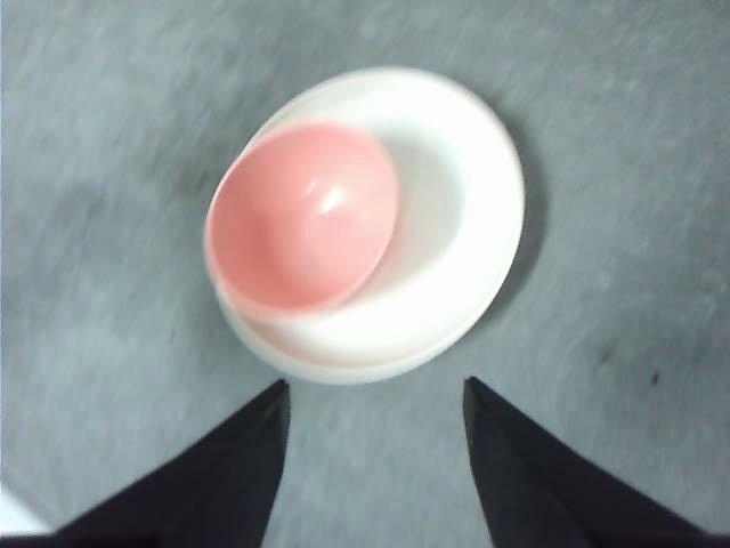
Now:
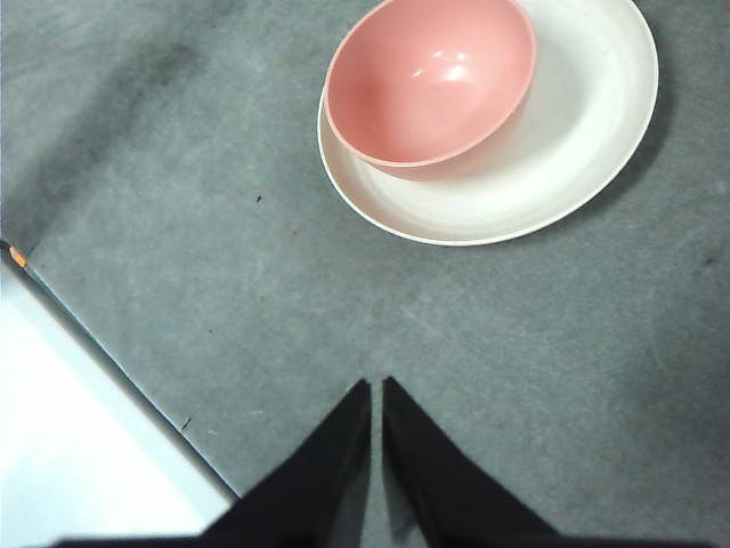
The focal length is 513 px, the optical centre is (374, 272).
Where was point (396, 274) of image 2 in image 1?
[315, 403]
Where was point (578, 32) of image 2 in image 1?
[449, 136]
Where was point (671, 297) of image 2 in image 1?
[572, 399]
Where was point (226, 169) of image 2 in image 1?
[137, 309]
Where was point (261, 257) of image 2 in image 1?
[182, 400]
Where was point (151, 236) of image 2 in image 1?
[71, 390]
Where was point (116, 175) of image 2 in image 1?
[32, 326]
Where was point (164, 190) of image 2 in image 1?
[79, 338]
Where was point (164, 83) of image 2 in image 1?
[66, 224]
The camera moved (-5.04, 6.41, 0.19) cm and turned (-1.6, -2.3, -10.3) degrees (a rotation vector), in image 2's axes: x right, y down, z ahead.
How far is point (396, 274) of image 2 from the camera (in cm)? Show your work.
Same point in image 1: (315, 403)
Lens distortion: small
With the camera's turn undone = (315, 403) rotated by (1.6, 2.3, 10.3) degrees = (315, 377)
Disparity in y = 377 - 274 = 103 px
Pixels from centre = 377 - 272 = 105 px
Depth = (focal length × move down - pixels from centre × move ahead) / disparity = (513 × 6.41 - 105 × 0.19) / 103 = (3288.33 - 19.95) / 103 = 3268.38 / 103 = 31.7 cm
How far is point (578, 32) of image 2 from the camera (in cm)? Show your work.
Same point in image 1: (449, 136)
Lens distortion: small
With the camera's turn undone = (449, 136) rotated by (1.6, 2.3, 10.3) degrees = (496, 137)
Disparity in y = 137 - 32 = 105 px
Pixels from centre = 137 - 272 = -135 px
Depth = (focal length × move down - pixels from centre × move ahead) / disparity = (513 × 6.41 - (-135) × 0.19) / 105 = (3288.33 - (-25.65)) / 105 = 3313.98 / 105 = 31.6 cm
